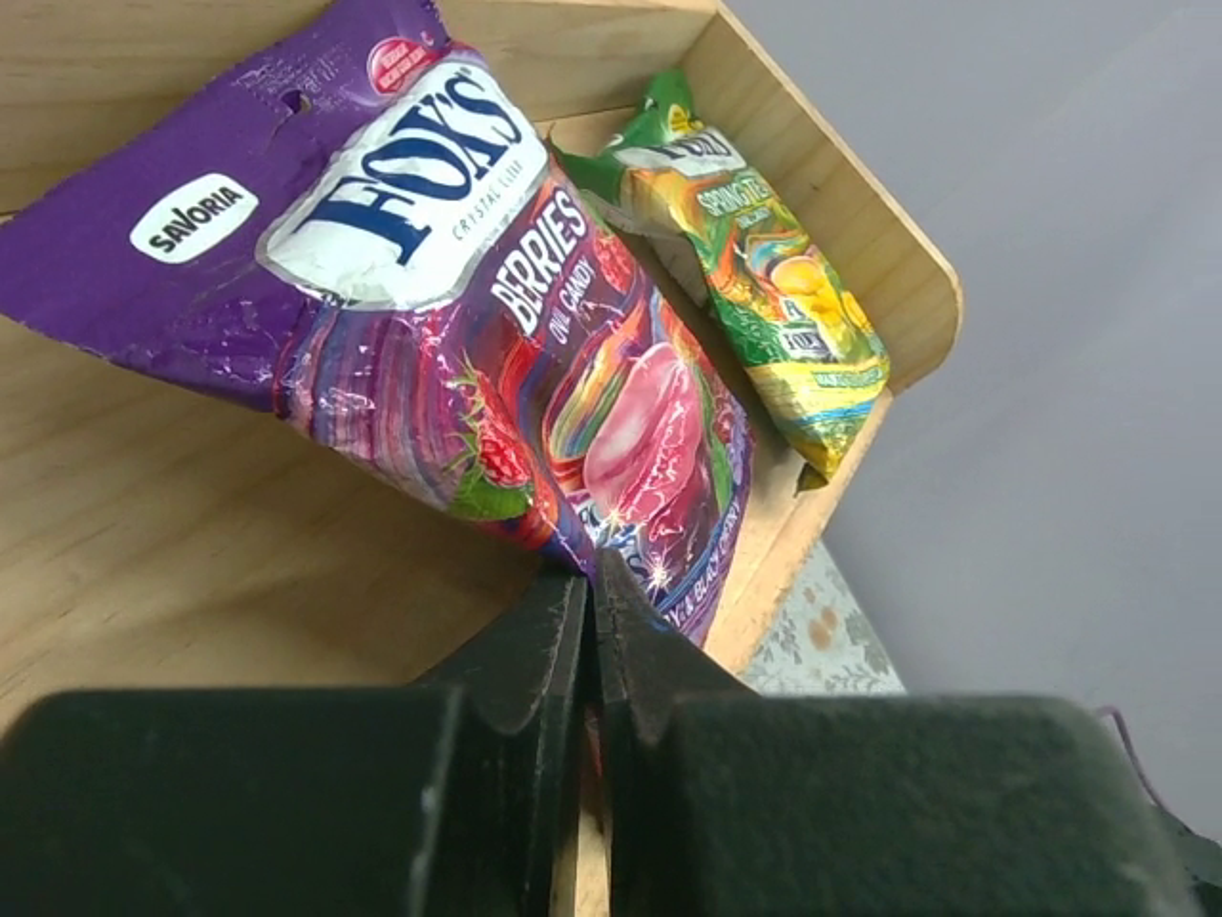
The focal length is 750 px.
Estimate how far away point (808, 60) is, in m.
0.729
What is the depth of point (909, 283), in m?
0.328
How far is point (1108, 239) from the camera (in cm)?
79.7
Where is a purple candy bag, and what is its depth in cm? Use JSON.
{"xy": [346, 247], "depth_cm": 10.9}
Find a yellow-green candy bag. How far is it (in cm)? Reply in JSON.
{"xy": [669, 176], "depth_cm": 24.6}
